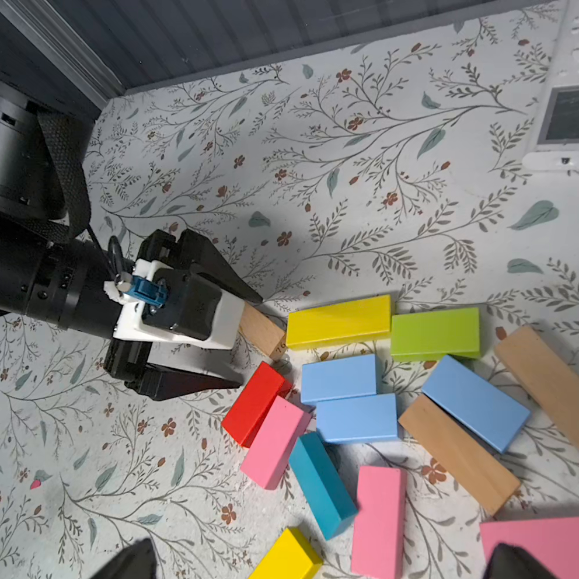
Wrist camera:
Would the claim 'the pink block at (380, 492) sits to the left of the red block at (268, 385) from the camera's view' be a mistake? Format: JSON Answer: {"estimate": "yes"}
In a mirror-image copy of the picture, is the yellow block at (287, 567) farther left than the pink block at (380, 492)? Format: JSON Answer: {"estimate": "no"}
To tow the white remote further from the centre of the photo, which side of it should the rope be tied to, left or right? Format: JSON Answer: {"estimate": "right"}
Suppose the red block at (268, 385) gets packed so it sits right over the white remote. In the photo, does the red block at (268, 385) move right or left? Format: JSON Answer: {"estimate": "right"}
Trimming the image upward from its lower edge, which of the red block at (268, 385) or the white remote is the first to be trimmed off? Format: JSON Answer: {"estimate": "the red block"}
